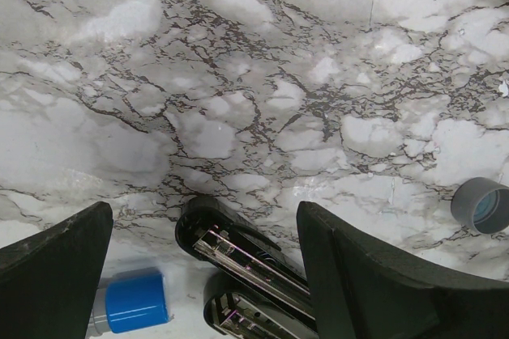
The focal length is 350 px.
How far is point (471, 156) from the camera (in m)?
0.214
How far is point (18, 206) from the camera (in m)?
0.185
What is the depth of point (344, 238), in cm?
10.1
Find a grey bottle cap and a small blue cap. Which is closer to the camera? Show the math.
Grey bottle cap: at (485, 201), depth ≈ 22.3 cm
Small blue cap: at (134, 294), depth ≈ 18.8 cm
Depths: 18.8 < 22.3
Closer to the camera: small blue cap
